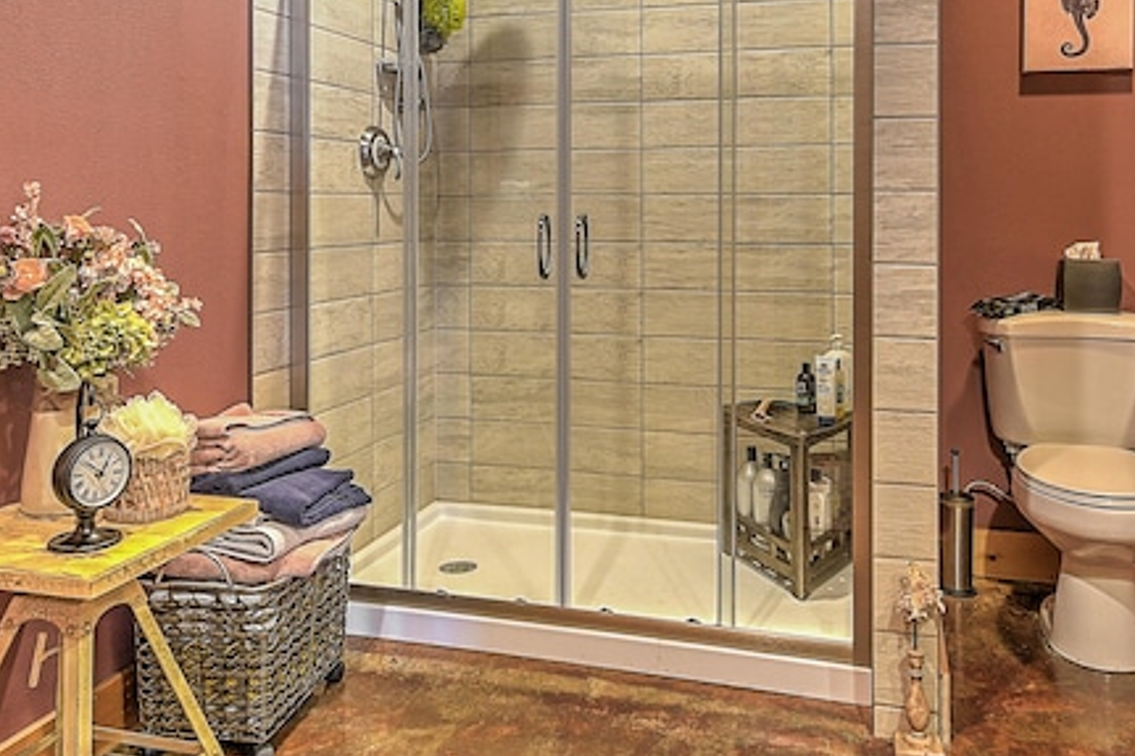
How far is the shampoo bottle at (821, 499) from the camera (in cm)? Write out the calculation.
Endpoints: (820, 467), (819, 536)
True size ≈ 17.8 cm
Size in pixels = √((820 − 819)² + (536 − 467)²) = 69 px
Focal length ≈ 1010 px
Depth = focal length × true size / size in pixels = 1010 × 17.8 / 69 = 260.6 cm
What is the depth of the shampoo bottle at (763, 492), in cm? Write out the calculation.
Endpoints: (767, 452), (764, 528)
True size ≈ 20.8 cm
Size in pixels = √((767 − 764)² + (528 − 452)²) = 76 px
Depth = focal length × true size / size in pixels = 1010 × 20.8 / 76 = 276.4 cm
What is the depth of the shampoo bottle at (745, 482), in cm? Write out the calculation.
Endpoints: (749, 445), (743, 518)
True size ≈ 20.2 cm
Size in pixels = √((749 − 743)² + (518 − 445)²) = 73 px
Depth = focal length × true size / size in pixels = 1010 × 20.2 / 73 = 279.5 cm
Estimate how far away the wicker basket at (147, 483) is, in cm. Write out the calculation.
Endpoints: (103, 511), (185, 510)
True size ≈ 15.0 cm
Size in pixels = √((185 − 103)² + (511 − 510)²) = 82 px
Depth = focal length × true size / size in pixels = 1010 × 15.0 / 82 = 184.8 cm
